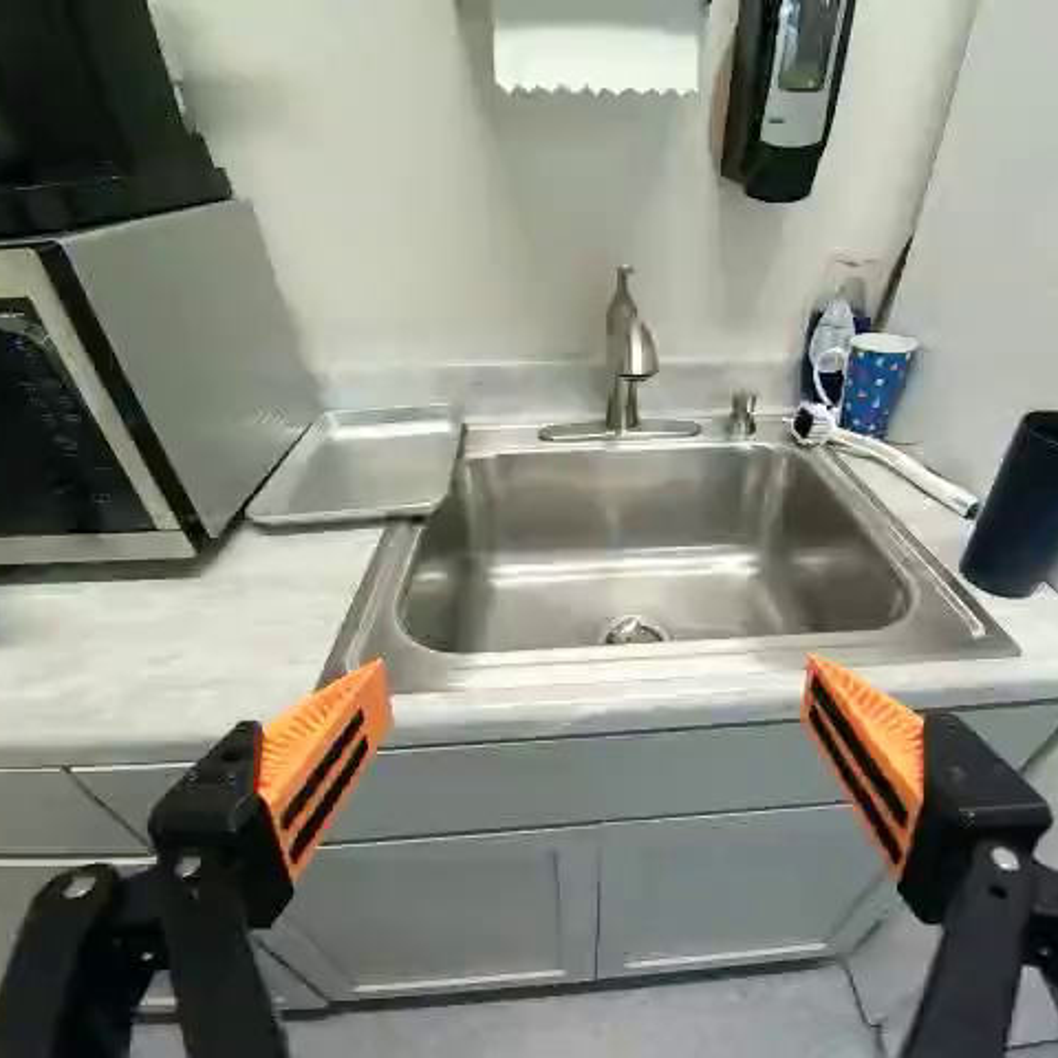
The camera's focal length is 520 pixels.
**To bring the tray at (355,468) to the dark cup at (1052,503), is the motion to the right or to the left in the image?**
right

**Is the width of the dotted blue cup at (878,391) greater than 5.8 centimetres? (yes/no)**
Yes

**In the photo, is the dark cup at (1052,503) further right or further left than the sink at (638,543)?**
right

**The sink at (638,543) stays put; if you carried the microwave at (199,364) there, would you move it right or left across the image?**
right

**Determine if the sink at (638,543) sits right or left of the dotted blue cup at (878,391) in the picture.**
left

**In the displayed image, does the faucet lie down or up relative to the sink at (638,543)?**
up

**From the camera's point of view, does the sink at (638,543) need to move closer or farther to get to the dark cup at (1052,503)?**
closer

